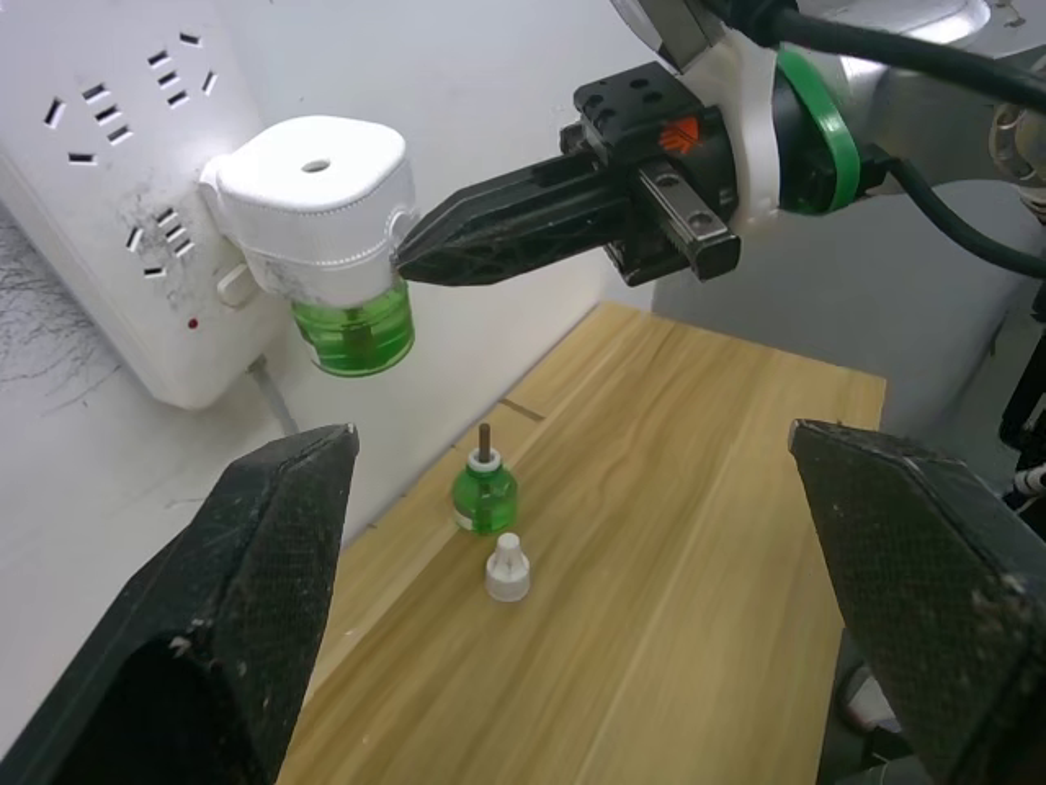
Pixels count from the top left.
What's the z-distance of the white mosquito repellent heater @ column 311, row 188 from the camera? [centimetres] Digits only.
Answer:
19.7
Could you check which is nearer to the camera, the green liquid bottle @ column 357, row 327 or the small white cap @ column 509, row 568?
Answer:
green liquid bottle
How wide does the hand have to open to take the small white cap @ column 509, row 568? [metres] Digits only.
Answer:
0.027
